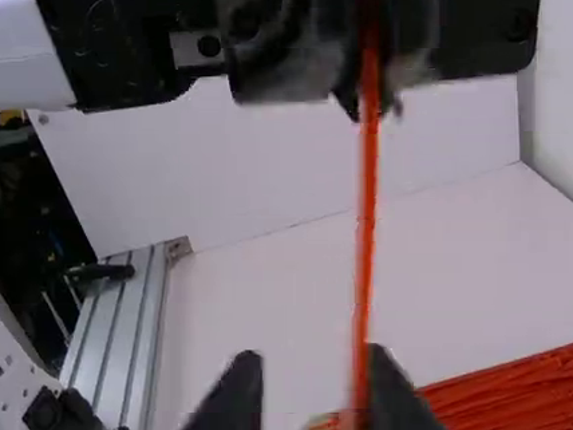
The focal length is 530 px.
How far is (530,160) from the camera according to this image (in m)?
0.94

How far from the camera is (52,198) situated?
170.9 centimetres

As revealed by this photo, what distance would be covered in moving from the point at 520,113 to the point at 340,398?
602 mm

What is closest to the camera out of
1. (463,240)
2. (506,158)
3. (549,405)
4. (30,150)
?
(549,405)

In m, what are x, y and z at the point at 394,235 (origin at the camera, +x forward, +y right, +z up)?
(0.847, 0.175, -0.032)

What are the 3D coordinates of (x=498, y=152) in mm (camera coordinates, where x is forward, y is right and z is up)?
(927, 383, 114)

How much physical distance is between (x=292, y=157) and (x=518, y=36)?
75.2cm

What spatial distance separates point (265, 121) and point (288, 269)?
23.9 centimetres

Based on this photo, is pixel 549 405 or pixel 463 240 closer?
pixel 549 405

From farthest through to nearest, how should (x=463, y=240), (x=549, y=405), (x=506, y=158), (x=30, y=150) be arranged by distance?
(x=30, y=150)
(x=506, y=158)
(x=463, y=240)
(x=549, y=405)

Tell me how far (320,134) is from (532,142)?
0.40m

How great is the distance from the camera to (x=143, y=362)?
687mm

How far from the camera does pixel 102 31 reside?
203mm

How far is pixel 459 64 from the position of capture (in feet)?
0.41

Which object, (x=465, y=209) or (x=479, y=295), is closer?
(x=479, y=295)

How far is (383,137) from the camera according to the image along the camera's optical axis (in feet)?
2.89

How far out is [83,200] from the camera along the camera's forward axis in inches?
34.21

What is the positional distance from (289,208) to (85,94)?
700 mm

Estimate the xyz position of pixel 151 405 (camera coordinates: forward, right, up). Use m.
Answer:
(0.654, -0.162, -0.229)

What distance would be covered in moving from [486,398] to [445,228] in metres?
0.32

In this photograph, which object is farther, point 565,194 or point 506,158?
point 506,158

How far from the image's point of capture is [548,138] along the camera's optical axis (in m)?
0.87

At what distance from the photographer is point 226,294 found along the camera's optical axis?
2.692 feet
